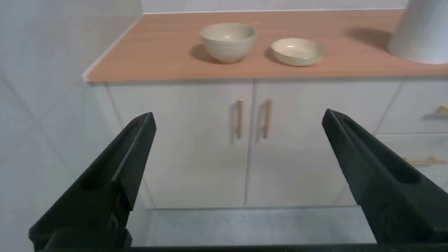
> the bowl at (229,42) broader than 210 mm
Answer yes or no.
No.
